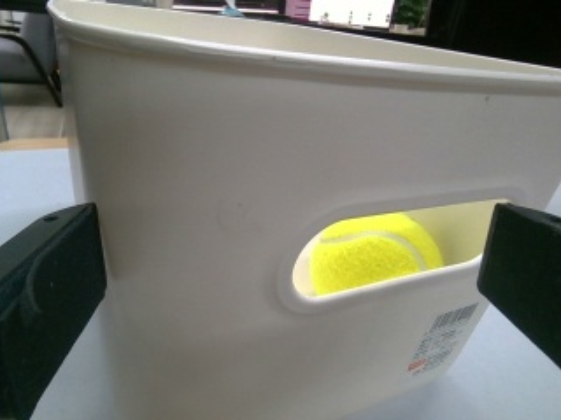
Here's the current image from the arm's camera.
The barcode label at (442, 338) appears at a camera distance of 168 mm.
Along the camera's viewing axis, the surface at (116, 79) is 63 mm out.
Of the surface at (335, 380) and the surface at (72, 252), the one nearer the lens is the surface at (72, 252).
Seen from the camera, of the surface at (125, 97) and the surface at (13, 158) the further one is the surface at (13, 158).
